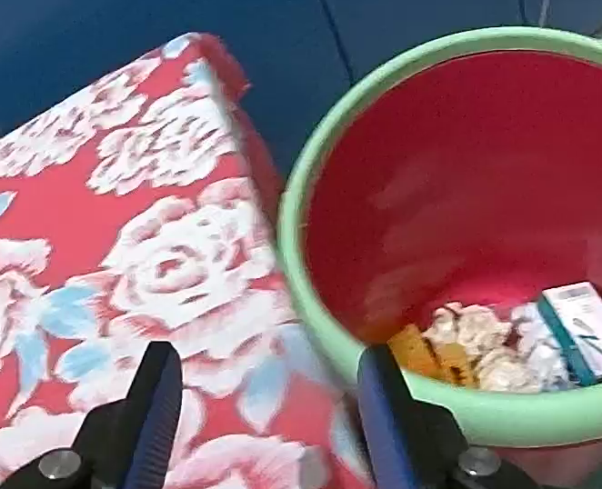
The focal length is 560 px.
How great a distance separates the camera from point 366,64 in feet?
2.65

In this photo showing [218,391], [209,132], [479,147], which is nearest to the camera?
[218,391]

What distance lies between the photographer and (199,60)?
40.8 cm

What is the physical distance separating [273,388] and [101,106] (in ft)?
1.00

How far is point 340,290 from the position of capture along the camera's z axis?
335 millimetres

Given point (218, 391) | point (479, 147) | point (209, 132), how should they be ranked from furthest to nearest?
point (479, 147), point (209, 132), point (218, 391)

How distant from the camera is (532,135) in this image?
1.136ft

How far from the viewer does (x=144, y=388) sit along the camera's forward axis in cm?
10.2

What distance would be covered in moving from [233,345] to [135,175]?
154mm

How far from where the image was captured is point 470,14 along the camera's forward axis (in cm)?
84.9

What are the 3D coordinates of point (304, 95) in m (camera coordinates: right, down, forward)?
(0.006, -0.215, 0.790)

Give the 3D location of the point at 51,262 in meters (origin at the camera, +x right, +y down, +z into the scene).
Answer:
(-0.146, 0.012, 0.305)

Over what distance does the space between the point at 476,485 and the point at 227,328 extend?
0.17 meters

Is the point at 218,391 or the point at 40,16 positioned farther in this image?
the point at 40,16

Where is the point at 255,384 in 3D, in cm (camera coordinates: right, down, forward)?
(-1.7, 5.3, 20.9)

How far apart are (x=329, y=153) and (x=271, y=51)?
467 millimetres

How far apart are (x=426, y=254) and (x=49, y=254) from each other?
0.27 meters

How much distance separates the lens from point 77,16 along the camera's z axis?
1.876ft

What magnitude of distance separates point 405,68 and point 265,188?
11.1 centimetres

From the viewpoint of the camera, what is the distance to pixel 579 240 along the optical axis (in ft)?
1.29

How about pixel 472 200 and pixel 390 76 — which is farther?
pixel 472 200

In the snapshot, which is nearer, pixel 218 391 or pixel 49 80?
pixel 218 391

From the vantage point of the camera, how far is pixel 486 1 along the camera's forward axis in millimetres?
846
